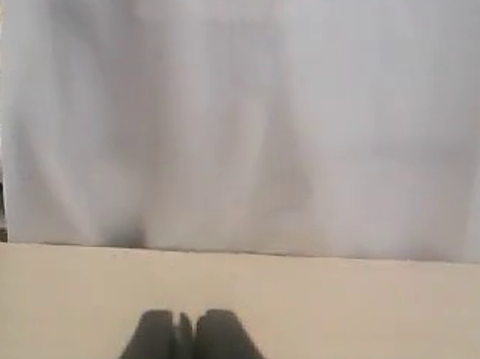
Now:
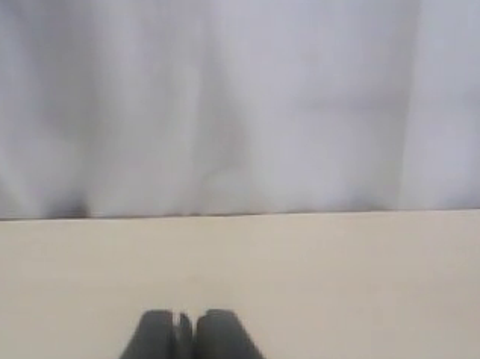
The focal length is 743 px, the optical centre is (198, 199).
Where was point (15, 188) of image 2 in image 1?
[77, 214]
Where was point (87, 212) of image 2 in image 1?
[144, 242]
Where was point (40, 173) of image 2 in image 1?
[102, 201]
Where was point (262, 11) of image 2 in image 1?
[334, 54]
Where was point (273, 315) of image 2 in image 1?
out of view
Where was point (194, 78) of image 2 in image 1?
[261, 116]
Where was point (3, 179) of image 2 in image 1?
[66, 204]
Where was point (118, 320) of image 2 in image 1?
hidden
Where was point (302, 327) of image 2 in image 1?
out of view
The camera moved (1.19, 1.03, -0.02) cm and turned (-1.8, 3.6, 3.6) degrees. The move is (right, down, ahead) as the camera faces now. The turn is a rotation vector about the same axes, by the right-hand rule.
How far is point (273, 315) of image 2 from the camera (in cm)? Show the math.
Same point in image 1: out of view, so can't triangulate
Depth by eye ≈ 53.5 cm
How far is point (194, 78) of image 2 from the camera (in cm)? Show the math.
Same point in image 1: (261, 116)
Lens distortion: small
Without the rotation = (261, 116) rotated by (1.8, -3.6, -3.6) degrees = (208, 90)
Shift in x = 208 − 194 = 14 px
Pixels from centre = 208 − 198 = 10 px
Depth = (focal length × move right − pixels from centre × move ahead) ÷ shift = (743 × 1.19 − 10 × (-0.02)) ÷ 14 = (884.17 − (-0.2)) ÷ 14 = 884.37 ÷ 14 = 63.2 cm
